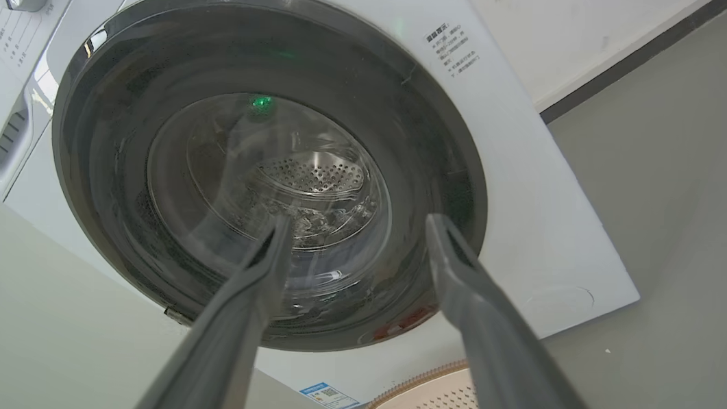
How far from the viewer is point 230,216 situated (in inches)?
19.60

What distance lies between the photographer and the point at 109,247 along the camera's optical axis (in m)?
0.449

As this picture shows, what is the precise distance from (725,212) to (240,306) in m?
0.716

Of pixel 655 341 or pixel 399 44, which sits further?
pixel 655 341

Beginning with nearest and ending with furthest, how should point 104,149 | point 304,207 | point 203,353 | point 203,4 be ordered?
point 203,353
point 203,4
point 104,149
point 304,207

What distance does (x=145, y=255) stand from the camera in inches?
18.29

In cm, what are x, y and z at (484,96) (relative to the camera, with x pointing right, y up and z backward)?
(12.2, 10.9, -34.4)

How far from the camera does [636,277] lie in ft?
1.763

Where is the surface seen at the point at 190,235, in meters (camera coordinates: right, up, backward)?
(-0.248, -0.044, -0.480)

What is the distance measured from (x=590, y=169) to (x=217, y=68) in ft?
2.523

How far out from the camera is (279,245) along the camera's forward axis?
106 mm

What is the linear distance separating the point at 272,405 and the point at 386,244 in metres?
0.804

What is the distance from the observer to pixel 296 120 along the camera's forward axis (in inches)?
15.91

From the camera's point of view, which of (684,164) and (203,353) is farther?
(684,164)

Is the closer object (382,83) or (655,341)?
(382,83)

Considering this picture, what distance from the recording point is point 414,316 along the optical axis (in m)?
0.465

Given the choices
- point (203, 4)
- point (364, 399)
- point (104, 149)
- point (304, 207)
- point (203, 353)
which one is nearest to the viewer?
point (203, 353)

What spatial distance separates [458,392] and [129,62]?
0.601 meters

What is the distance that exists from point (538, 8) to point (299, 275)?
837 mm

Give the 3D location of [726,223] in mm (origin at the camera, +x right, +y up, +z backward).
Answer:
(542, -29, -493)

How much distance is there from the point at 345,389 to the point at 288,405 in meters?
0.359

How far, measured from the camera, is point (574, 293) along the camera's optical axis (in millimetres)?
494

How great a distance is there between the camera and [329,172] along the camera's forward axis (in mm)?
454
